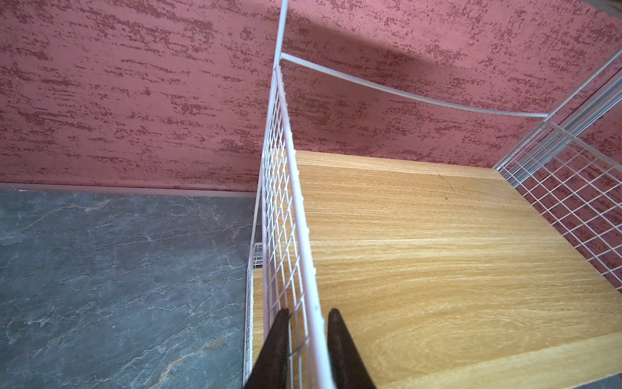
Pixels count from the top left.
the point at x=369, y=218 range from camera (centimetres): 17.7
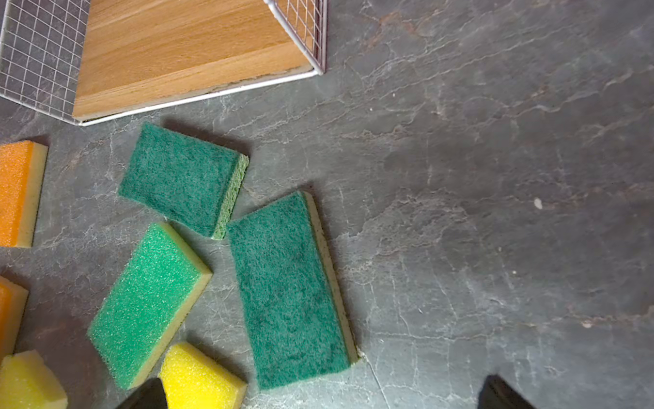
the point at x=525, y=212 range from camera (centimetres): 19.8
